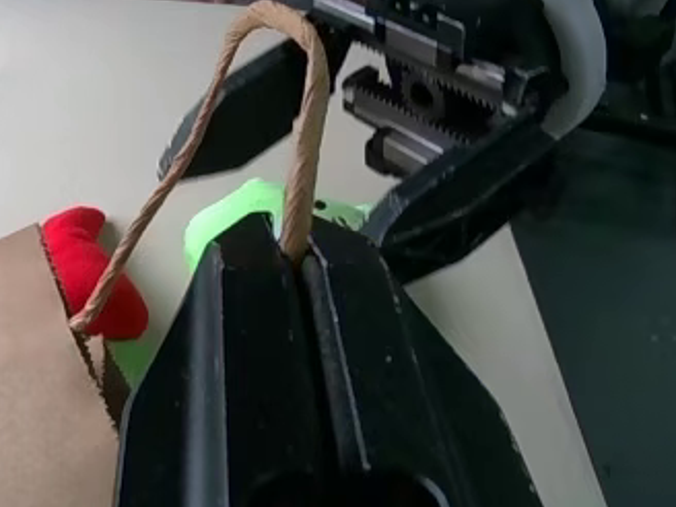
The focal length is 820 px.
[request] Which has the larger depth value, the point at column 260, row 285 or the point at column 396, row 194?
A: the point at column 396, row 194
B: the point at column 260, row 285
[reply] A
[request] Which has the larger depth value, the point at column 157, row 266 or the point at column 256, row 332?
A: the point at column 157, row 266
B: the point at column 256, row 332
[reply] A
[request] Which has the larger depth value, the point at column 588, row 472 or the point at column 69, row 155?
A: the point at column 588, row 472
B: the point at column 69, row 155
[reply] B
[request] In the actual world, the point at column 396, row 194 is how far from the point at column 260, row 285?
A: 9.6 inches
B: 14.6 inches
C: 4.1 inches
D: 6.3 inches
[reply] C
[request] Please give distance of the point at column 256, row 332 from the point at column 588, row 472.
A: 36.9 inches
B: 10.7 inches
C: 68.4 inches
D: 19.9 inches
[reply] B
